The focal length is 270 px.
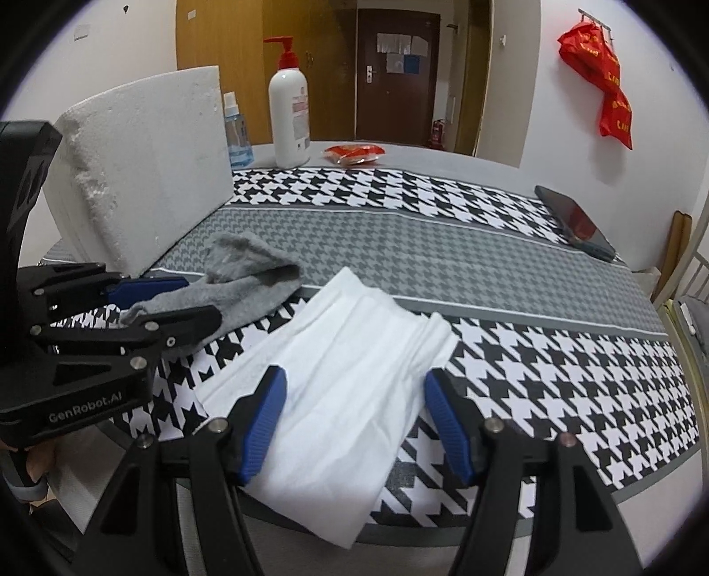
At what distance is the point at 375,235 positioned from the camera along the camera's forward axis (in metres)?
0.211

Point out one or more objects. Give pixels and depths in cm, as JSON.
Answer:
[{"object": "white pump bottle", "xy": [289, 120], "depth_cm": 28.6}, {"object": "folded white cloth", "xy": [350, 377], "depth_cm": 12.2}, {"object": "smaller blue bottle", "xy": [237, 133], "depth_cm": 33.2}, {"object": "red packet", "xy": [353, 153], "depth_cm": 31.7}]

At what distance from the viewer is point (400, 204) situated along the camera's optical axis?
10.04 inches

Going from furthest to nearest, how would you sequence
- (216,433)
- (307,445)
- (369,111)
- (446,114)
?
(369,111), (446,114), (307,445), (216,433)

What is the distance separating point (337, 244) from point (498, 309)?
0.125 m

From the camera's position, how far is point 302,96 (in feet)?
0.927

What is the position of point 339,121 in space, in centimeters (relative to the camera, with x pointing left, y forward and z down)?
(16.7, 242.2, -191.0)

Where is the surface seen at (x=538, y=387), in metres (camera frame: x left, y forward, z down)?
(-0.101, 0.119, 0.047)

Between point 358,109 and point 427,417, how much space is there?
3.925 m

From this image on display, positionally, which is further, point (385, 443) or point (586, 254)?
point (586, 254)

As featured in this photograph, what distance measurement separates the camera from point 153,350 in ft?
0.294

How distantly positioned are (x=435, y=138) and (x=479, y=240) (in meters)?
3.560

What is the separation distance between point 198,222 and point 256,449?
241mm

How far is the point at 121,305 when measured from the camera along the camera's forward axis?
0.384 feet

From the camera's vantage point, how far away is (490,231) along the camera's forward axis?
0.228m

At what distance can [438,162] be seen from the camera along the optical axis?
1.200 ft

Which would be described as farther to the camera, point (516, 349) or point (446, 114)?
point (446, 114)

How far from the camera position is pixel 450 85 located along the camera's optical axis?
2.386 metres
